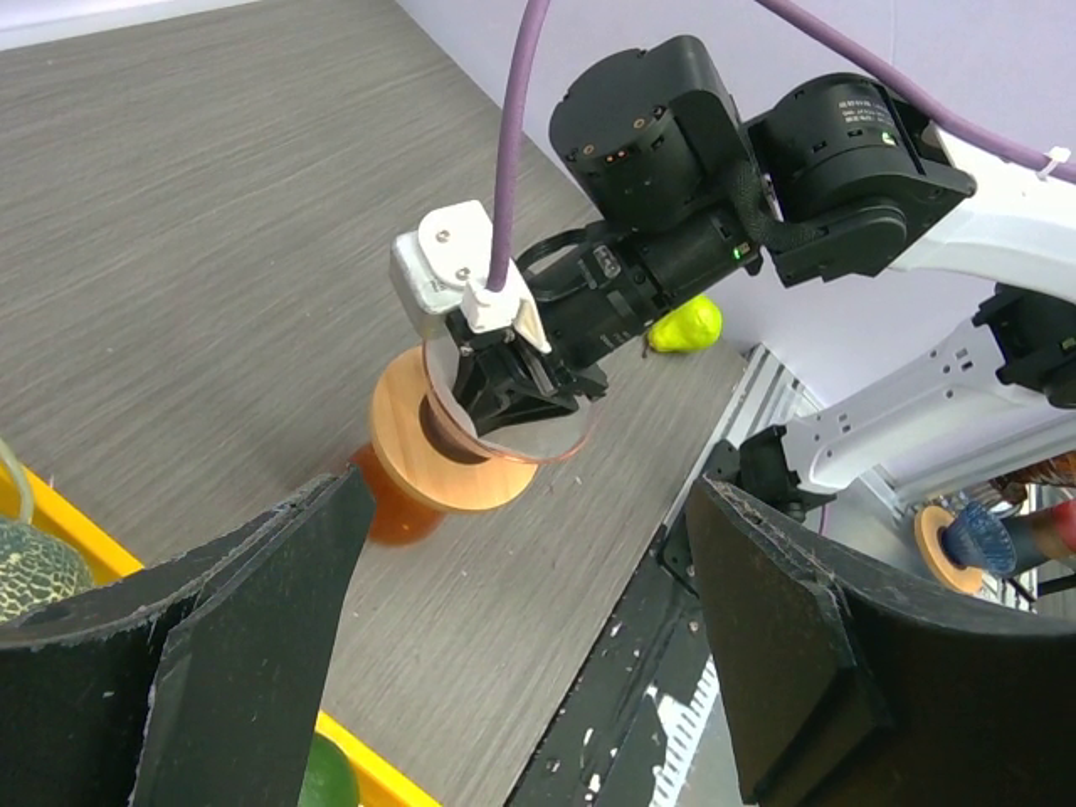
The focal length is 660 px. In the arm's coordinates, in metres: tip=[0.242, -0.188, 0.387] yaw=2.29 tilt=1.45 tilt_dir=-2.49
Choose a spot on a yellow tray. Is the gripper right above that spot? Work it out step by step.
Yellow tray: pixel (84, 537)
Going straight down, the gripper lands at: (255, 702)
Error right in the image ≈ -0.115 m
Error up in the image ≈ 0.070 m
Image right, in the arm's axes = (cos(yaw), sin(yaw)) = (cos(2.29), sin(2.29)) = (-0.659, 0.752)
Image up, in the arm's axes = (-sin(yaw), cos(yaw)) = (-0.752, -0.659)
Move = error right × image right + error up × image up = -0.115 × (-0.659, 0.752) + 0.070 × (-0.752, -0.659) = (0.023, -0.133) m
Goal = tip + move = (0.242, -0.188) + (0.023, -0.133) = (0.265, -0.321) m
Distance to move = √(0.023² + (-0.133)²) = 0.135 m
Lined up (within 0.02 m)? 0.135 ≥ 0.02, so no
